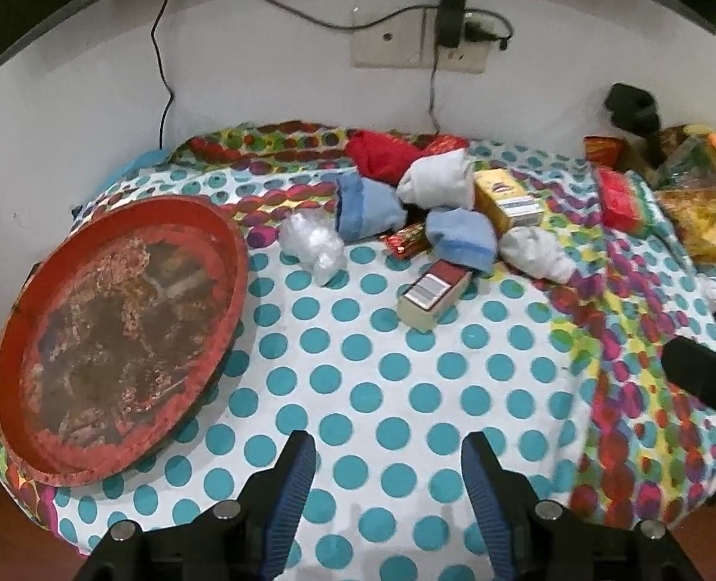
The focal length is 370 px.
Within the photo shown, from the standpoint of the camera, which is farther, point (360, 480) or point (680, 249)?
point (680, 249)

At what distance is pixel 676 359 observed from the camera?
9.4cm

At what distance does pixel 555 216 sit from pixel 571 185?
9.6 centimetres

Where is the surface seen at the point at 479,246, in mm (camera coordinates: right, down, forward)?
(100, -38, 293)

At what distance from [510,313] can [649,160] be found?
413mm

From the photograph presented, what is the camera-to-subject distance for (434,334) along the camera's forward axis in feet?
0.957

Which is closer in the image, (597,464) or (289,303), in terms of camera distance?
(597,464)

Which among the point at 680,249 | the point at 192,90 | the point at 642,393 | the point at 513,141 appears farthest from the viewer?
the point at 513,141

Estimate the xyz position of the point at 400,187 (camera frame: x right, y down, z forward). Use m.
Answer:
(0.039, -0.099, 0.340)

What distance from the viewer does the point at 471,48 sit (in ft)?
1.238

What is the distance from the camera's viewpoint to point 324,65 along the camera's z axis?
1.350 feet

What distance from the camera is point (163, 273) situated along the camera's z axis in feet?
1.149

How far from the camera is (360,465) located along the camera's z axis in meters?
0.227

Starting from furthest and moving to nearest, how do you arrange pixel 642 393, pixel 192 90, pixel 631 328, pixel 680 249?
pixel 192 90, pixel 680 249, pixel 631 328, pixel 642 393

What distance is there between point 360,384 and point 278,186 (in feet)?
0.911

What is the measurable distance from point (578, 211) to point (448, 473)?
0.363 m

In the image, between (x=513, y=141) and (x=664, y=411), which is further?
(x=513, y=141)

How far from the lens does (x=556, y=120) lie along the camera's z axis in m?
0.449

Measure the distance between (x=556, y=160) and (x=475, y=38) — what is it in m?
0.225

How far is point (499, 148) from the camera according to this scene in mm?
480

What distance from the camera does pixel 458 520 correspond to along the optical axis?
19.8 cm

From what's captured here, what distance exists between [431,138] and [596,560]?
1.685ft

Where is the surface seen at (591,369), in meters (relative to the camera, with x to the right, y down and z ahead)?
(0.183, 0.057, 0.242)
